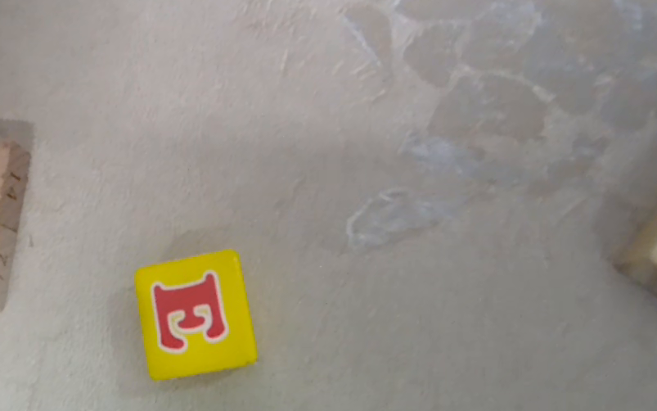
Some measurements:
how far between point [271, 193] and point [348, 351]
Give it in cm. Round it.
5 centimeters

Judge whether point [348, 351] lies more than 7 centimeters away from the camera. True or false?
true

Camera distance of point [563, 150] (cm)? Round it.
18 centimeters

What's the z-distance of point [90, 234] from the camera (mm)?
161 millimeters

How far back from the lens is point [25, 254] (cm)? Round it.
16 centimeters

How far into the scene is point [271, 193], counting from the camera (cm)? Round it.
17 centimeters

